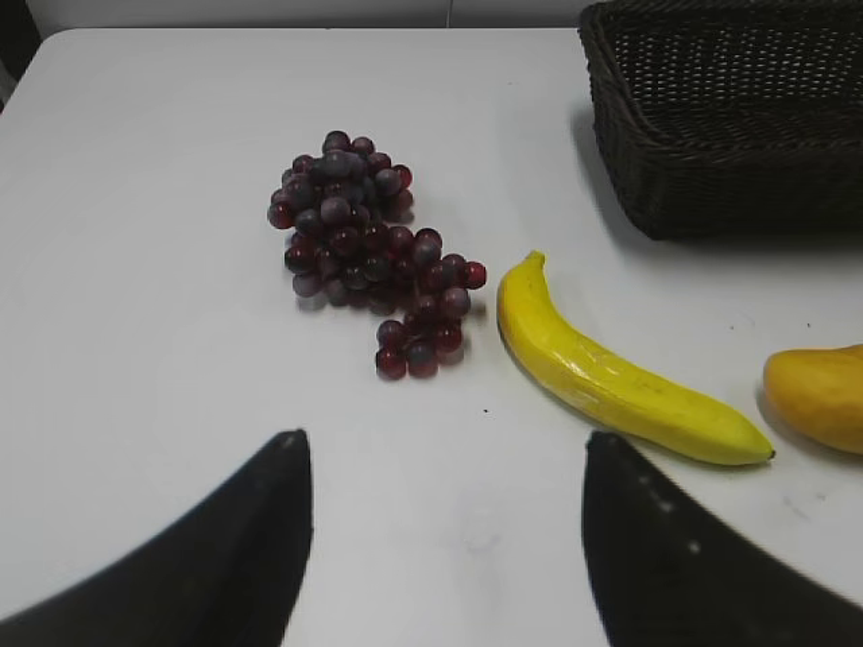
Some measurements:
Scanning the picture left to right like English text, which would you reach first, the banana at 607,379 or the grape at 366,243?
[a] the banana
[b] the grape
[b]

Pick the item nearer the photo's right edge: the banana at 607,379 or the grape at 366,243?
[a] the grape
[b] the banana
[b]

